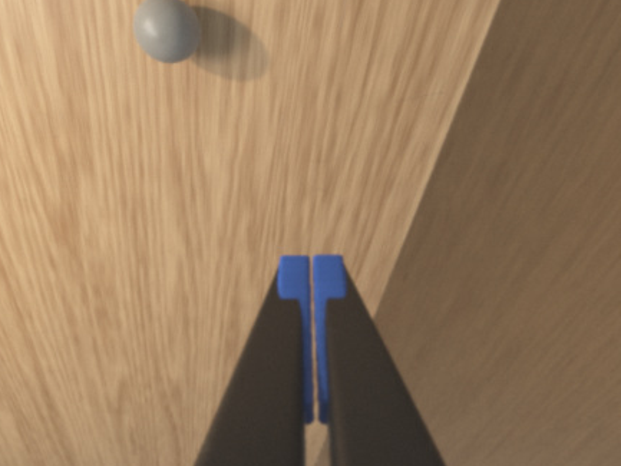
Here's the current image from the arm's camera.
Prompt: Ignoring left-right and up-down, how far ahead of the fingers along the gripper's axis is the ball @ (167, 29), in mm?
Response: 182 mm.

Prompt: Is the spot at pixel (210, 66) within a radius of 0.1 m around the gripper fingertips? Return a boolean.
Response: False

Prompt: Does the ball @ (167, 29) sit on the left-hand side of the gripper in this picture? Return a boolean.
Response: True

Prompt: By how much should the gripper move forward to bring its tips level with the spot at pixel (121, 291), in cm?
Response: 22.3 cm.

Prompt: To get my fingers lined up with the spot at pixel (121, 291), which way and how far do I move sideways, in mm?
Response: 200 mm left.

